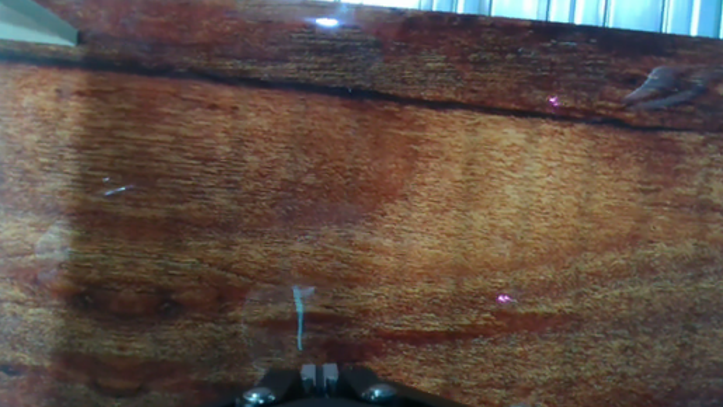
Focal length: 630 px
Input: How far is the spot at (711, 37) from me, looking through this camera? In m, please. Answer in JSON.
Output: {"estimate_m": 0.45}
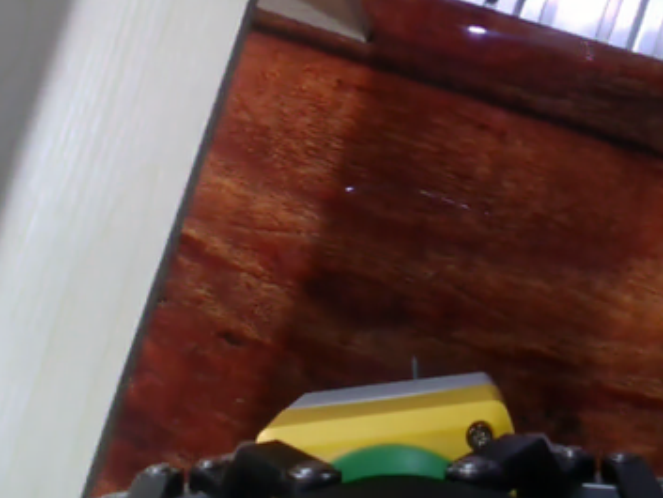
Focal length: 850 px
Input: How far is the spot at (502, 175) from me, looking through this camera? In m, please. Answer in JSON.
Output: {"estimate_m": 0.53}
